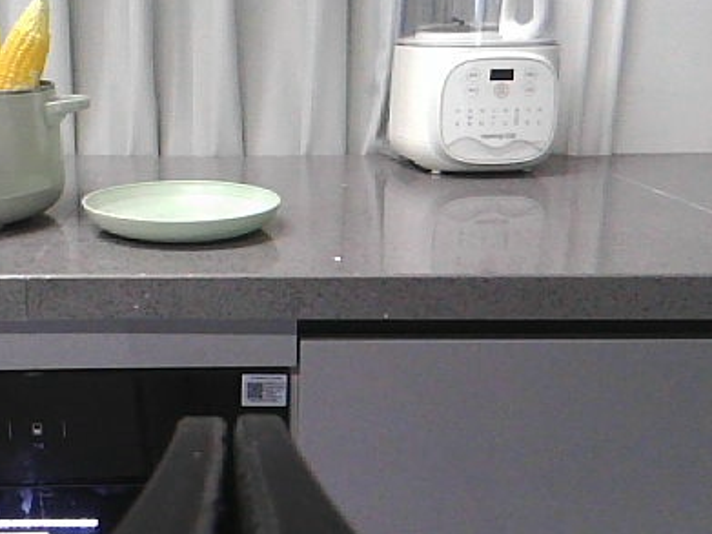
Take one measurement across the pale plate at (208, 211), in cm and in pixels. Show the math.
Real size ≈ 17.8 cm
Edge pixels: (86, 211), (275, 211)
Apparent size = 275 − 86 = 189 px
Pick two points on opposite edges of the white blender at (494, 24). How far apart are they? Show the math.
Real size ≈ 21.1 cm
Edge pixels: (402, 21), (554, 27)
Apparent size = √((554 − 402)² + (27 − 21)²) = 152 px
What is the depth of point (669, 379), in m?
0.78
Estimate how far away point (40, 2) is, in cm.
87.6
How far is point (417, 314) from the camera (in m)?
0.75
